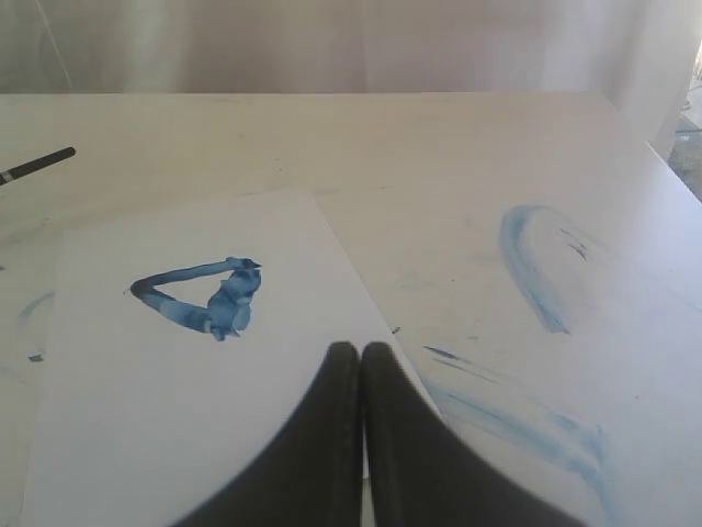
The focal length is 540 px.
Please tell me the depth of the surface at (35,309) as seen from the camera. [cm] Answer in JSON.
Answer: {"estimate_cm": 38}
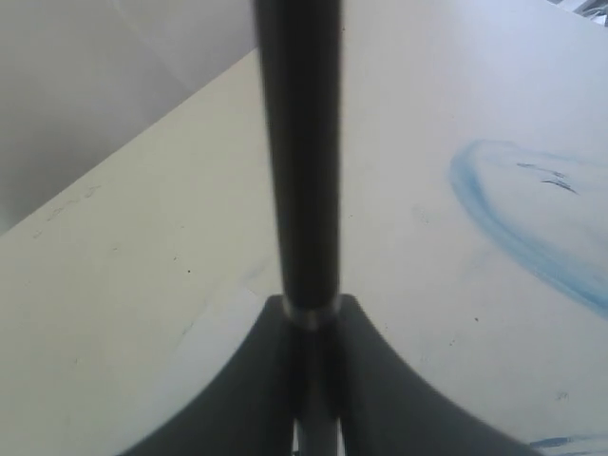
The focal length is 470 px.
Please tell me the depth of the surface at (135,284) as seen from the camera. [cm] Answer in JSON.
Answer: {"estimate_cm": 41}
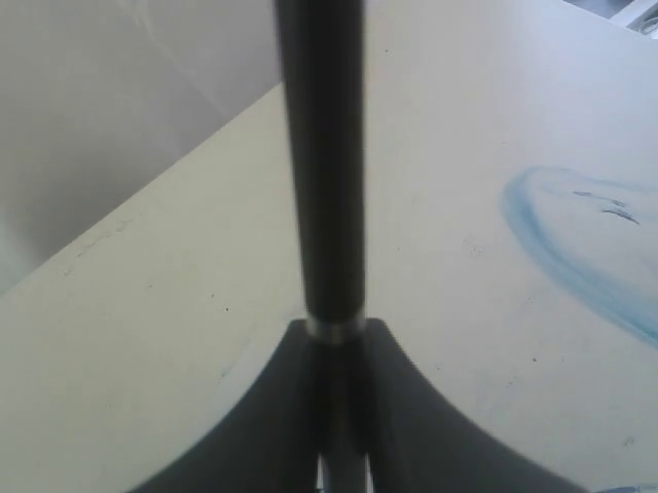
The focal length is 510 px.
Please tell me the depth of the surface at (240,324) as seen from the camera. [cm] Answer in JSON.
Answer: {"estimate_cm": 39}
